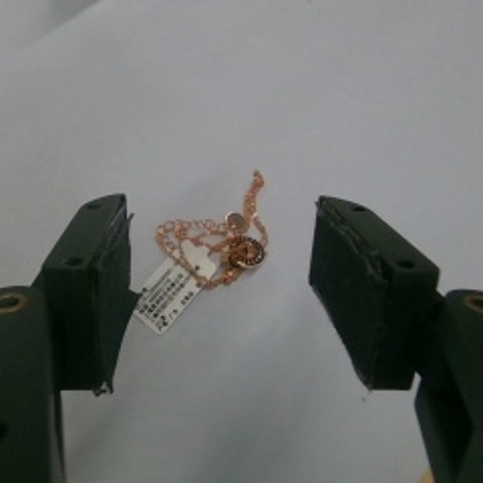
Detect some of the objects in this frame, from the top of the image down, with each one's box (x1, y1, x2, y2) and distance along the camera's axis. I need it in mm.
rose gold chain bracelet: [155, 171, 268, 290]; 153 mm
white paper tag: [135, 239, 217, 334]; 145 mm

